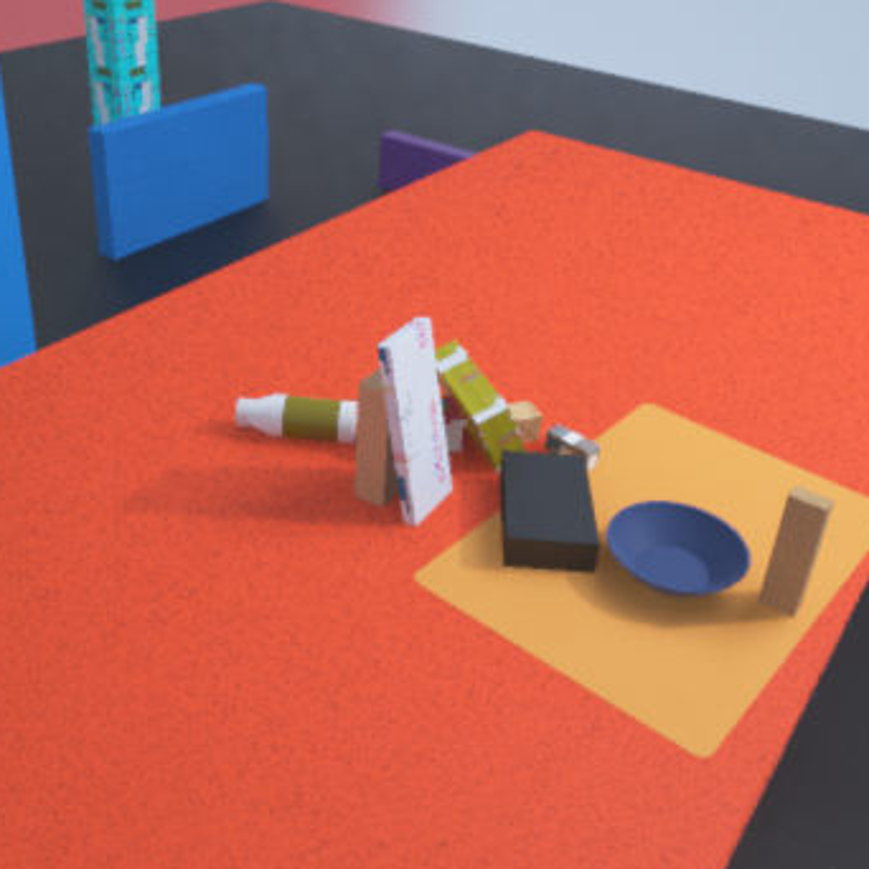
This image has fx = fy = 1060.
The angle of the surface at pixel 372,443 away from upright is 0°.
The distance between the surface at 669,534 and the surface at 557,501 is 115 mm.
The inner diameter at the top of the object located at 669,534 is 124 mm.
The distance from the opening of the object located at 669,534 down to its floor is 31 mm.
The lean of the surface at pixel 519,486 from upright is 89°.
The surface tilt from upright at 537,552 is 2°.
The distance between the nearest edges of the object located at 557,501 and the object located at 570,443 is 22 mm.
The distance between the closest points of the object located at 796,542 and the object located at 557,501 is 148 mm.
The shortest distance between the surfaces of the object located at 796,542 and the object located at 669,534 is 14 mm.
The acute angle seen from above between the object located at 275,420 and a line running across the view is 4°.
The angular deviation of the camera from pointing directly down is 56°.
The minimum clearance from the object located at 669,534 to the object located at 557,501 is 8 mm.
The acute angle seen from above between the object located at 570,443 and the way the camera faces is 50°.
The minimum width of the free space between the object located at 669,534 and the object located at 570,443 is 101 mm.
